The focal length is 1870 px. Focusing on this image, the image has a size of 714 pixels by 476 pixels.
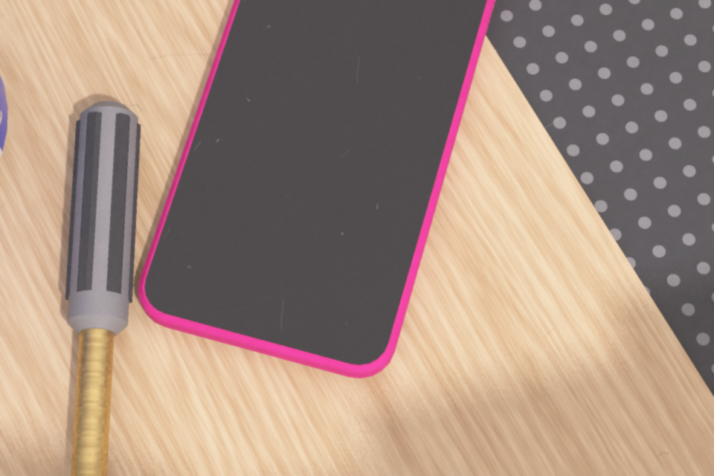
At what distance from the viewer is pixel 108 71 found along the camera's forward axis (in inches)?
22.13

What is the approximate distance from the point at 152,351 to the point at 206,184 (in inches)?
1.99

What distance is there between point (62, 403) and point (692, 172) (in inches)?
7.71

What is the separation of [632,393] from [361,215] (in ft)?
0.303

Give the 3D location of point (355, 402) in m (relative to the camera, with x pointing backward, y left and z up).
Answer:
(-0.527, 0.000, -0.046)

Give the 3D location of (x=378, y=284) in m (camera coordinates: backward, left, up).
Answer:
(-0.530, -0.006, -0.013)

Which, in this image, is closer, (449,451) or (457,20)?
(449,451)

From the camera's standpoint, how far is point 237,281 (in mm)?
530

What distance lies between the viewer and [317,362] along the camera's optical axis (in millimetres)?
524

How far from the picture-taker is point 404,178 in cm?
54.1

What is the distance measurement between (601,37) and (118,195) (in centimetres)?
15.5

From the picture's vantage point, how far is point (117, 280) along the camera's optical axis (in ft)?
1.712

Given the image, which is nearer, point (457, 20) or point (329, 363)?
point (329, 363)

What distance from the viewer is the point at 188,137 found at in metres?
0.547

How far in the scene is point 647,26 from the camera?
569 mm

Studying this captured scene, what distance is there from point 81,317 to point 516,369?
4.85 inches

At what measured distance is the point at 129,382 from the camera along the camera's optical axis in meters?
0.529

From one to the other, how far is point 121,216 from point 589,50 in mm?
151

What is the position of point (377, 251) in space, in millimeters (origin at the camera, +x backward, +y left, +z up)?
(-534, -6, -4)

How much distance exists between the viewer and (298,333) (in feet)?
1.723
